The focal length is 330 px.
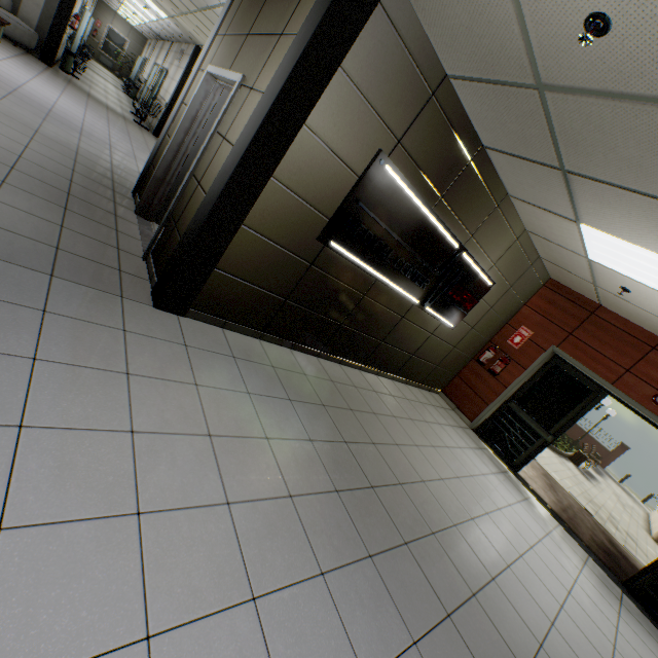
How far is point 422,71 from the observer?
117 inches

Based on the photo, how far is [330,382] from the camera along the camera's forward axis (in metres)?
4.27

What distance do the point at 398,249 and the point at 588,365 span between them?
14.4ft

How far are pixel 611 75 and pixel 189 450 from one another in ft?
11.3

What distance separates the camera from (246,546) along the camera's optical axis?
182 centimetres

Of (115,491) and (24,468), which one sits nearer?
(24,468)

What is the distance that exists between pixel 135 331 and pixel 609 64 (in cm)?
365

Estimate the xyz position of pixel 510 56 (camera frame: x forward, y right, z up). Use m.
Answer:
(2.36, 1.30, 1.96)

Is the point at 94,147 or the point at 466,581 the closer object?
the point at 466,581

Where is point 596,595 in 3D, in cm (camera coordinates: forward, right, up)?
(416, 338, -337)

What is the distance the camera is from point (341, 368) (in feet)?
16.2

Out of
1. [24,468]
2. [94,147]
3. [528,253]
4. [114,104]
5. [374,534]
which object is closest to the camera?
[24,468]

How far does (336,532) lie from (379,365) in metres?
3.50

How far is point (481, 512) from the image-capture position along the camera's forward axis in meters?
4.00

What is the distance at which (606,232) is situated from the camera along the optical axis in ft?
11.9

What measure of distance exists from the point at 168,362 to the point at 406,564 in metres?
2.41

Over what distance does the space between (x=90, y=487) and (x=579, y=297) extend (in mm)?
7541

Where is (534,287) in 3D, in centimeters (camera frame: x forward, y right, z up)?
(652, 406, 83)

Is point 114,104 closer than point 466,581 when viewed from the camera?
No

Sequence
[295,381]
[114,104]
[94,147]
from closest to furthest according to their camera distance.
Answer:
1. [295,381]
2. [94,147]
3. [114,104]

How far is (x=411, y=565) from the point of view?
8.23ft

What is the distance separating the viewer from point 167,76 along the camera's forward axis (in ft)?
44.5

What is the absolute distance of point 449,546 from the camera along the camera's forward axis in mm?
3021
